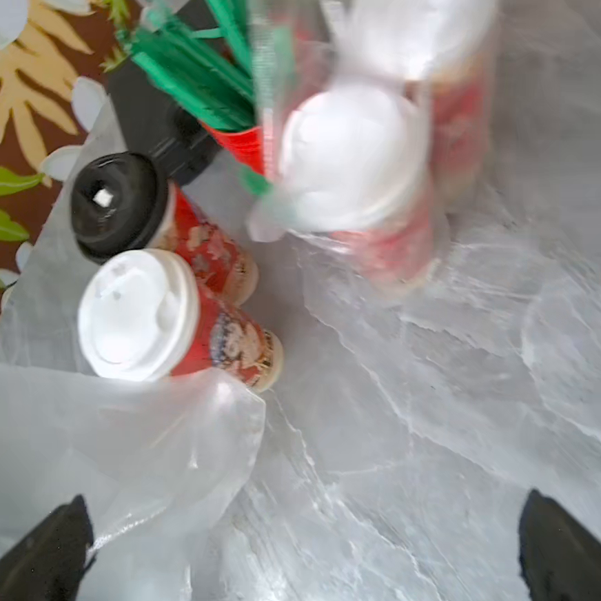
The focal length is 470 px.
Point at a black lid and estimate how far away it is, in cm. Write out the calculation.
Pixel: (123, 182)
Edges: (71, 221), (167, 186)
Size in the image = sqrt((167 - 71)^2 + (221 - 186)^2) = 102 px
Actual size: about 8.0 cm
Depth = focal length * actual size / size in the image = 470 * 8.0 / 102 = 36.9 cm
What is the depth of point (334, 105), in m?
0.280
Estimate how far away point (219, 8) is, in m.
0.355
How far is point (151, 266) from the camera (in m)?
0.307
